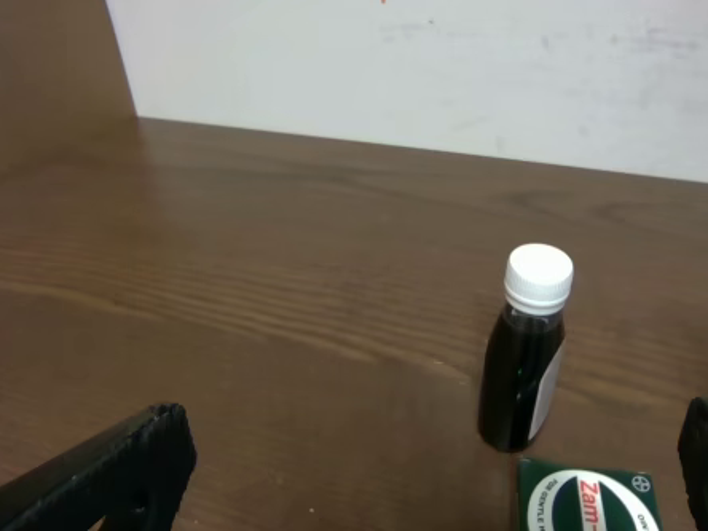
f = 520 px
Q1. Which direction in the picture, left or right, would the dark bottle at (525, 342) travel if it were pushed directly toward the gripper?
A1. left

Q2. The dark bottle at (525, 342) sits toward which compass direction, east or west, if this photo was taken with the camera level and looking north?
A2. east

